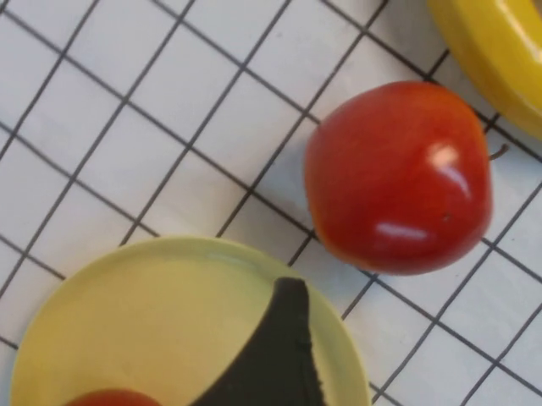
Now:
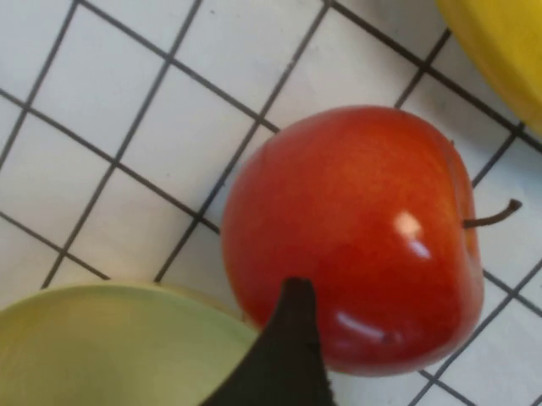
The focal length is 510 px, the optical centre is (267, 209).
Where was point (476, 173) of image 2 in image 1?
hidden
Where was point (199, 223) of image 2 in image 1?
[251, 195]
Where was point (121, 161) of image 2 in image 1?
[194, 145]
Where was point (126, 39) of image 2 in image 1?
[209, 52]
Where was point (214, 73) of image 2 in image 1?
[274, 78]
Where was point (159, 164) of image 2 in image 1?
[225, 147]
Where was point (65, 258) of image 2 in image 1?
[138, 227]
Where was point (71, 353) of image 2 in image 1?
[135, 308]
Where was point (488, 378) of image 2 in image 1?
[477, 319]
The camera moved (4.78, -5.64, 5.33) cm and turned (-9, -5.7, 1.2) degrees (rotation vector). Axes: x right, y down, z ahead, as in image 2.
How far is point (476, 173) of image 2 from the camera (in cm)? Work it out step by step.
In image 1: hidden, so can't triangulate
Depth ~ 18.9 cm
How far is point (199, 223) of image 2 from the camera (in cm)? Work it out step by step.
In image 1: (251, 195)
Lens distortion: small
With the camera's turn undone = (251, 195) rotated by (9, 5.7, -1.2) degrees = (301, 113)
Parallax in y = 113 - 223 = -110 px
Pixels from centre = 113 - 209 = -96 px
Depth = (focal length * move down - pixels from centre * move ahead) / parallax = (510 * (-5.64) - (-96) * 5.33) / (-110) = (-2876.4 - (-511.68)) / (-110) = -2364.72 / (-110) = 21.5 cm
